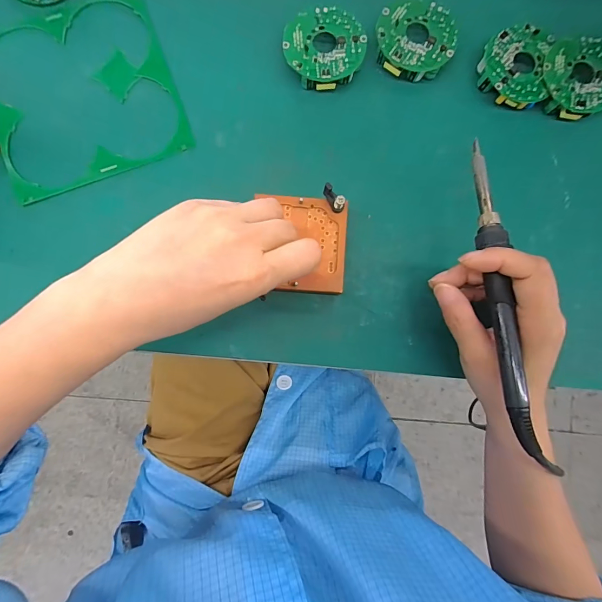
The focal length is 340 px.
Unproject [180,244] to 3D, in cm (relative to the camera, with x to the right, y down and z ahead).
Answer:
(-6.1, -2.9, 17.1)

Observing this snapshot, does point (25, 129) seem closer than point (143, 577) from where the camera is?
No

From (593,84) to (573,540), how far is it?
0.361 meters

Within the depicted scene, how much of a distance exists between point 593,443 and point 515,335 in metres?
1.030

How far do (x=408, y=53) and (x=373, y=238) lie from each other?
14.7 cm

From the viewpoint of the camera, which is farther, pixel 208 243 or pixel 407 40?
pixel 407 40

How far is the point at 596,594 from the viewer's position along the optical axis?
10.36 inches

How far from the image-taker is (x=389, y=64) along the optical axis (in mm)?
280

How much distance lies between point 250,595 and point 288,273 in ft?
0.650

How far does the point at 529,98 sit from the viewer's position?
278 millimetres

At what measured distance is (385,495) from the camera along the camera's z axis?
0.312 meters

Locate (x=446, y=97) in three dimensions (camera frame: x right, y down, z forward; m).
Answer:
(0.121, -0.170, 0.287)

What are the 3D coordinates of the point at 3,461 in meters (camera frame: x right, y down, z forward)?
(-0.178, 0.096, 0.200)

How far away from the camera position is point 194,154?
10.98 inches

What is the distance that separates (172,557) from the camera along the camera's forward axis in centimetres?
23.1

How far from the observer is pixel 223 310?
179mm

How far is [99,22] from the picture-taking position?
0.916 ft

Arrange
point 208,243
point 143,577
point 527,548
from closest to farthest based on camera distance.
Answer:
point 208,243 → point 143,577 → point 527,548

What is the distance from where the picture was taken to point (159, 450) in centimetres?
39.0

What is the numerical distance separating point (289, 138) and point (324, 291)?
0.134 metres

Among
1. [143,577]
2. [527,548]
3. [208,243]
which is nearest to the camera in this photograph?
[208,243]

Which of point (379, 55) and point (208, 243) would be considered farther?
point (379, 55)

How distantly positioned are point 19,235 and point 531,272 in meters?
0.364
